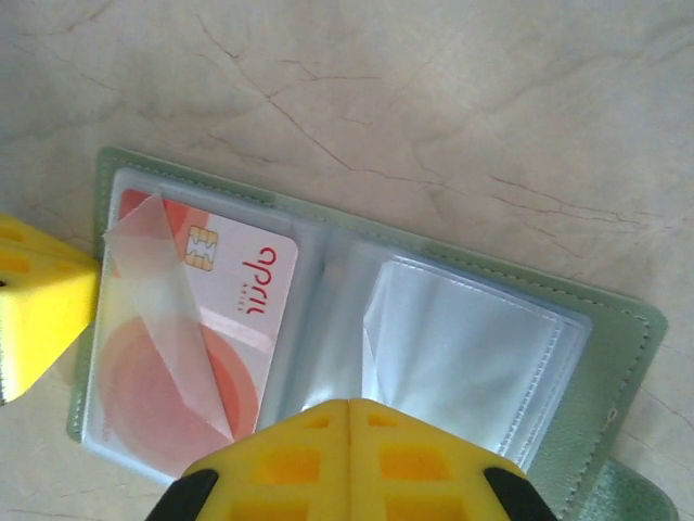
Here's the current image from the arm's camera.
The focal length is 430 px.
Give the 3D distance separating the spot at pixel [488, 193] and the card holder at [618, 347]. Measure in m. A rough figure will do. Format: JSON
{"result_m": 0.05}
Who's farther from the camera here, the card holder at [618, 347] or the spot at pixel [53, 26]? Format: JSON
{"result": "spot at pixel [53, 26]"}
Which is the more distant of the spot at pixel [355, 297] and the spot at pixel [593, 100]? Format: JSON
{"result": "spot at pixel [355, 297]"}
